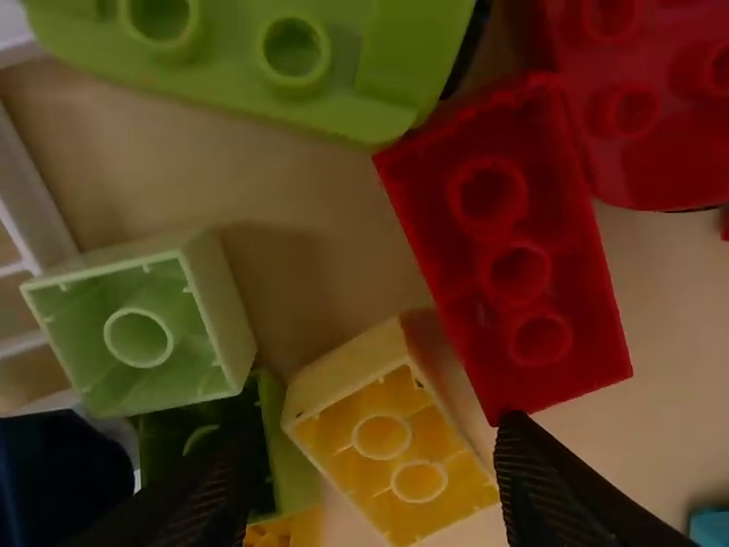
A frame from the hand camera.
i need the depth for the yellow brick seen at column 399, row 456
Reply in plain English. Depth: 10.3 cm.
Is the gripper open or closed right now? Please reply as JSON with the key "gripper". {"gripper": "open"}
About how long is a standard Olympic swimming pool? A standard Olympic swimming pool is 50 metres long.
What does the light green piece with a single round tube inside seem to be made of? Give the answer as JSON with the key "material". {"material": "plastic"}
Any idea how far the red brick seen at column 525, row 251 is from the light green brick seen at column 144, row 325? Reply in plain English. That's roughly 8.2 cm.
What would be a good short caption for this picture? Colourful toy bricks beneath a gripper
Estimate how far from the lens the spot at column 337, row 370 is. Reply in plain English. It's about 10.7 cm away.
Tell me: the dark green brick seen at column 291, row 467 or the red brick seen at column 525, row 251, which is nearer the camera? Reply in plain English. The red brick is closest.
